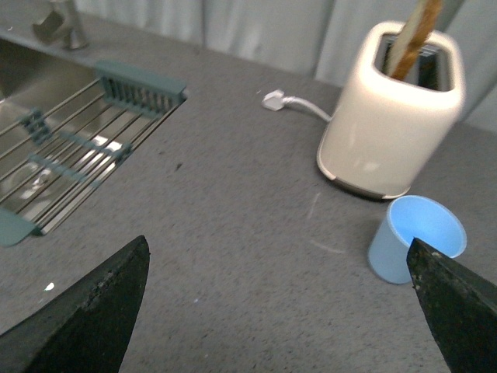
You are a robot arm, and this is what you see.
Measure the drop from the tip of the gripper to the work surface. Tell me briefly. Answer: The tips are 23.9 centimeters up.
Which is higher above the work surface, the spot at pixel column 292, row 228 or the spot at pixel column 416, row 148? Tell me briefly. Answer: The spot at pixel column 416, row 148 is higher.
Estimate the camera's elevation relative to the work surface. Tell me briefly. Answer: The camera is at 32.6 centimeters.
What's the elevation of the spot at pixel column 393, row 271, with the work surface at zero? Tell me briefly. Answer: It's 2.9 centimeters up.
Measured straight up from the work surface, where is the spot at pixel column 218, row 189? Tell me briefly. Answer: Its height is 0.0 centimeters.
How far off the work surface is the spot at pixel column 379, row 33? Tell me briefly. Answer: It's 16.9 centimeters up.
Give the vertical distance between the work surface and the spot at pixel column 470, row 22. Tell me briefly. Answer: It's 16.8 centimeters up.
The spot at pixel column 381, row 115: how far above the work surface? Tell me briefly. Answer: It's 13.5 centimeters up.
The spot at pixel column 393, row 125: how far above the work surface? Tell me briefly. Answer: Its height is 12.8 centimeters.
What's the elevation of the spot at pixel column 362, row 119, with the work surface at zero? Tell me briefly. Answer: Its height is 12.2 centimeters.
